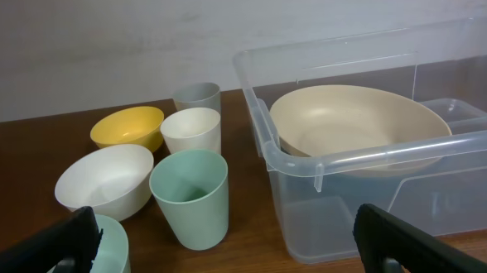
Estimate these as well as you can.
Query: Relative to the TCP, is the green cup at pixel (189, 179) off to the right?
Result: no
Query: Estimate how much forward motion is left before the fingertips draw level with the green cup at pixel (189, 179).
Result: 16.8 centimeters
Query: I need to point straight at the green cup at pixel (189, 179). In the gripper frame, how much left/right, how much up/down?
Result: 4.4 centimeters left, 11.1 centimeters down
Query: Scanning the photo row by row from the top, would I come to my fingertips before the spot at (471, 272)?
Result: yes
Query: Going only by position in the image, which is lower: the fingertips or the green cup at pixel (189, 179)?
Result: the fingertips
